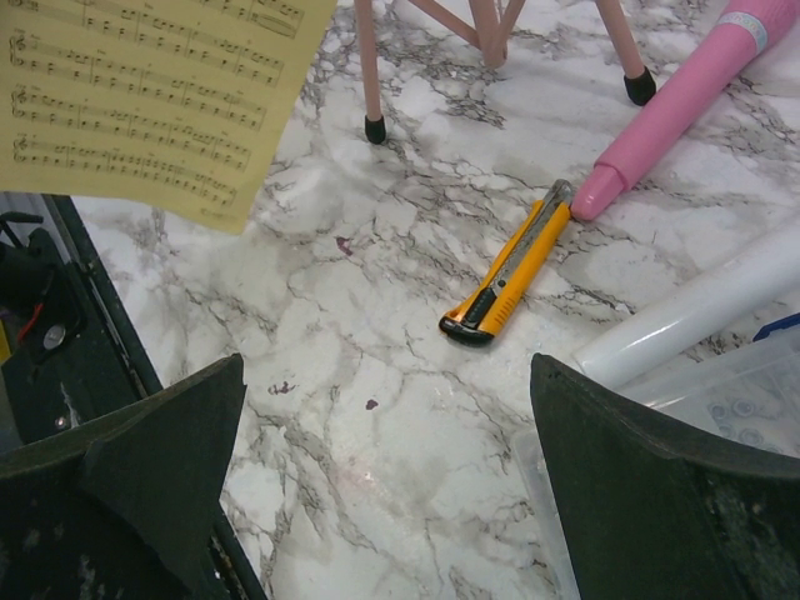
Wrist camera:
If the photo were cut along a vertical line running between the tripod at x=493, y=28 and the yellow page at x=156, y=103, which piece would hold the tripod at x=493, y=28, the right or left one?
right
If you're looking at the yellow page at x=156, y=103 in the image and want to look at the tripod at x=493, y=28 next, which way do you shift your gaze, right or left?
right
